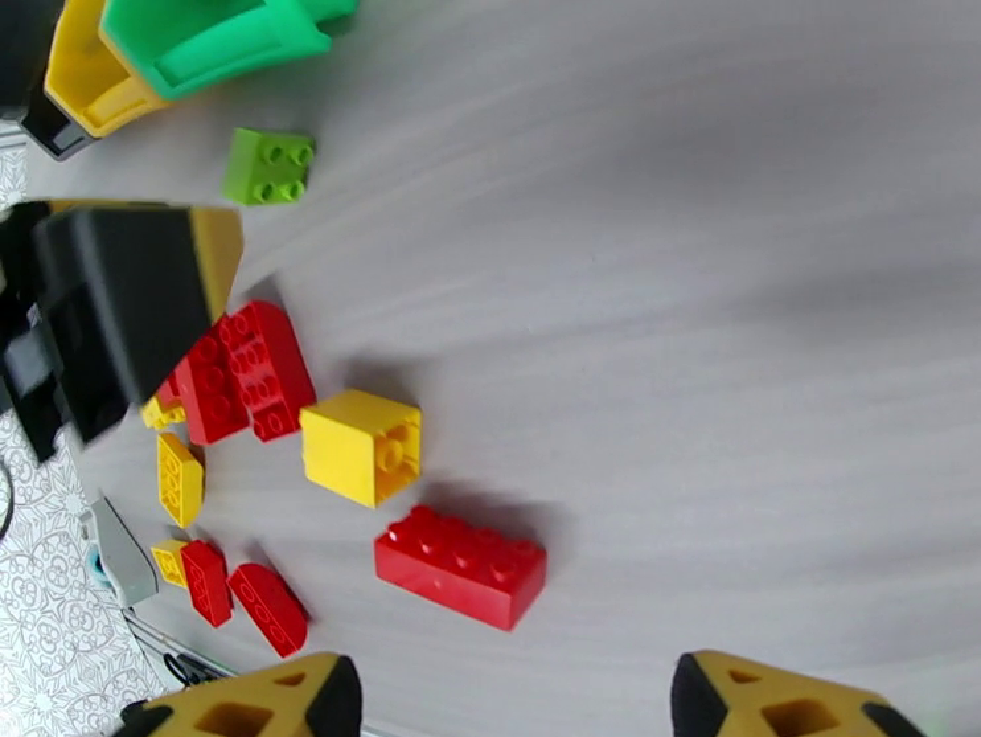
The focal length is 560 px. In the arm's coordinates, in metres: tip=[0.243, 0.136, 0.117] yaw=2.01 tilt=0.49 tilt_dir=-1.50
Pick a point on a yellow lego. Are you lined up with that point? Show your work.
Yellow lego: pixel (361, 439)
Going straight down, the gripper lands at: (675, 465)
Gap right in the picture ≈ -0.107 m
Gap up in the picture ≈ 0.004 m
Picture right, in the arm's axes = (cos(yaw), sin(yaw)) = (cos(2.01), sin(2.01)) = (-0.425, 0.905)
Picture up, in the arm's axes = (-sin(yaw), cos(yaw)) = (-0.905, -0.425)
Move = gap right × picture right + gap up × picture up = -0.107 × (-0.425, 0.905) + 0.004 × (-0.905, -0.425) = (0.042, -0.099) m
New position = tip + move = (0.243, 0.136) + (0.042, -0.099) = (0.285, 0.037) m
Distance to move = √(0.042² + (-0.099)²) = 0.108 m
Lined up (within 0.02 m)? 0.108 ≥ 0.02, so no
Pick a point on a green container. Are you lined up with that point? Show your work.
Green container: pixel (185, 45)
Going straight down, the gripper lands at: (675, 465)
Gap right in the picture ≈ -0.197 m
Gap up in the picture ≈ 0.180 m
Picture right, in the arm's axes = (cos(yaw), sin(yaw)) = (cos(2.01), sin(2.01)) = (-0.425, 0.905)
Picture up, in the arm's axes = (-sin(yaw), cos(yaw)) = (-0.905, -0.425)
Move = gap right × picture right + gap up × picture up = -0.197 × (-0.425, 0.905) + 0.180 × (-0.905, -0.425) = (-0.079, -0.255) m
New position = tip + move = (0.243, 0.136) + (-0.079, -0.255) = (0.164, -0.119) m
Distance to move = √((-0.079)² + (-0.255)²) = 0.267 m
Lined up (within 0.02 m)? 0.267 ≥ 0.02, so no
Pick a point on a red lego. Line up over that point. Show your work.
Red lego: pixel (483, 573)
Going straight down, the gripper lands at: (675, 465)
Gap right in the picture ≈ -0.062 m
Gap up in the picture ≈ -0.044 m
Picture right, in the arm's axes = (cos(yaw), sin(yaw)) = (cos(2.01), sin(2.01)) = (-0.425, 0.905)
Picture up, in the arm's axes = (-sin(yaw), cos(yaw)) = (-0.905, -0.425)
Move = gap right × picture right + gap up × picture up = -0.062 × (-0.425, 0.905) + (-0.044) × (-0.905, -0.425) = (0.066, -0.037) m
New position = tip + move = (0.243, 0.136) + (0.066, -0.037) = (0.309, 0.099) m
Distance to move = √(0.066² + (-0.037)²) = 0.076 m
Lined up to begin with (within 0.02 m)? 0.076 ≥ 0.02, so no
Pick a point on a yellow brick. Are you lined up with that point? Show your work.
Yellow brick: pixel (167, 551)
Going straight down, the gripper lands at: (675, 465)
Gap right in the picture ≈ -0.359 m
Gap up in the picture ≈ -0.136 m
Picture right, in the arm's axes = (cos(yaw), sin(yaw)) = (cos(2.01), sin(2.01)) = (-0.425, 0.905)
Picture up, in the arm's axes = (-sin(yaw), cos(yaw)) = (-0.905, -0.425)
Move = gap right × picture right + gap up × picture up = -0.359 × (-0.425, 0.905) + (-0.136) × (-0.905, -0.425) = (0.276, -0.267) m
New position = tip + move = (0.243, 0.136) + (0.276, -0.267) = (0.519, -0.131) m
Distance to move = √(0.276² + (-0.267)²) = 0.384 m
Lined up (within 0.02 m)? 0.384 ≥ 0.02, so no
